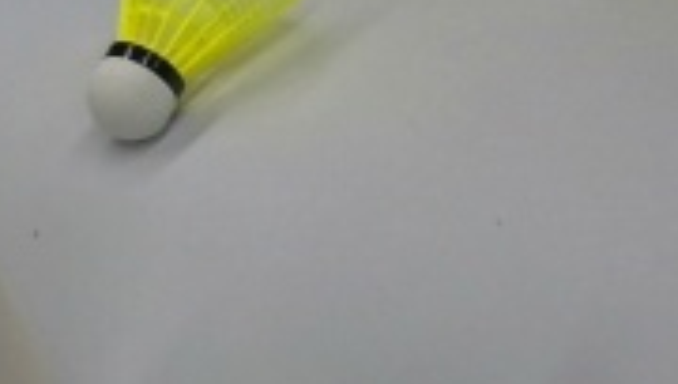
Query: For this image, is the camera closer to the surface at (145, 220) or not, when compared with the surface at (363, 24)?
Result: yes
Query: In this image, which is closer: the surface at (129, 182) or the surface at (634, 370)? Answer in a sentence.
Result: Pretty sure it's the surface at (634, 370).
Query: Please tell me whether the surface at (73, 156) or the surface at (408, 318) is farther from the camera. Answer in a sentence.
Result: The surface at (73, 156) is farther.
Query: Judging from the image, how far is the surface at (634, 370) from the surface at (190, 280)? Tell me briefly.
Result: About 102 mm.
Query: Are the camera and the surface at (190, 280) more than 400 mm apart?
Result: no
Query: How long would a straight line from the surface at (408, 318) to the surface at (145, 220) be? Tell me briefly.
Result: roughly 81 mm
